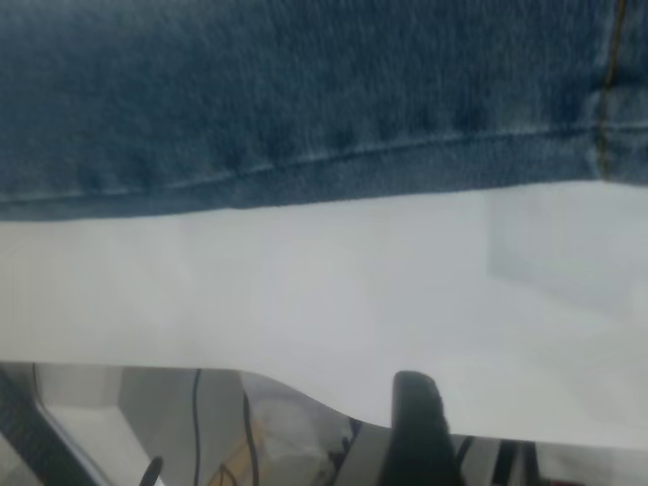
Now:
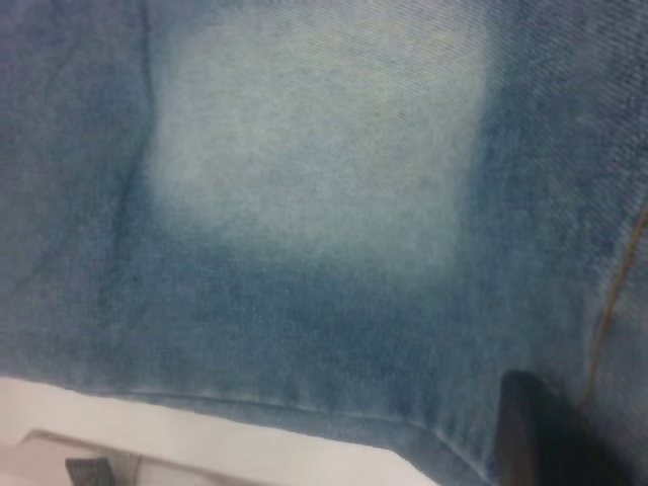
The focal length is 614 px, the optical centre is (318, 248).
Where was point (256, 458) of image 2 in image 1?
[98, 342]
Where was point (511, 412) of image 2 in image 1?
on the gripper
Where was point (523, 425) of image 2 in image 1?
on the gripper
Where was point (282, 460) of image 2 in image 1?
[127, 338]
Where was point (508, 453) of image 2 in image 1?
on the gripper
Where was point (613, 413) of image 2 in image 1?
on the gripper
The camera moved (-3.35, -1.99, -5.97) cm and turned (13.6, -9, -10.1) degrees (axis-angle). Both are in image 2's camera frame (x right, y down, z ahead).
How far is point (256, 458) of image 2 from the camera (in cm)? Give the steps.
Same point in image 1: (98, 342)
Lens distortion: small
Corrected for the turn = (98, 342) rotated by (-13.6, 9, 10.1) degrees = (166, 458)
Disparity in x = 166 - 256 = -90 px
Pixels from centre = 166 - 318 = -152 px
Depth = (focal length * move right - pixels from centre * move ahead) / disparity = (614 * (-3.35) - (-152) * (-5.97)) / (-90) = (-2056.9 - 907.44) / (-90) = -2964.34 / (-90) = 32.9 cm
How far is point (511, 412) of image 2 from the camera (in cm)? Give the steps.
Same point in image 1: it moves with the camera, so can't triangulate
Depth ~ 11.0 cm
